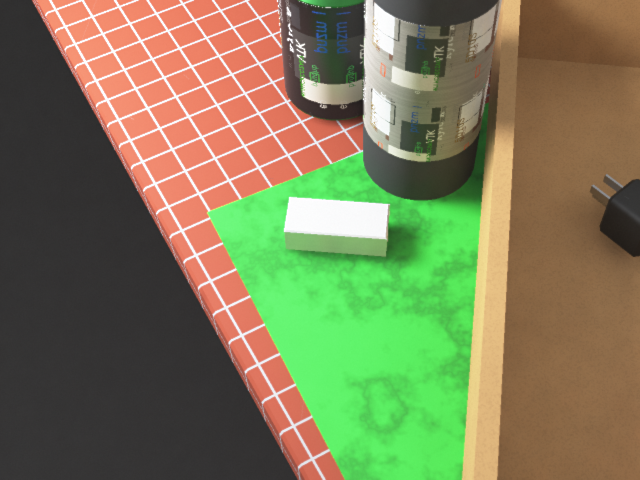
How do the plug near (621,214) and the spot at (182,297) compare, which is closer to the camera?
The plug near (621,214)
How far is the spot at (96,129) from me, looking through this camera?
1617 millimeters
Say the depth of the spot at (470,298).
572 millimeters
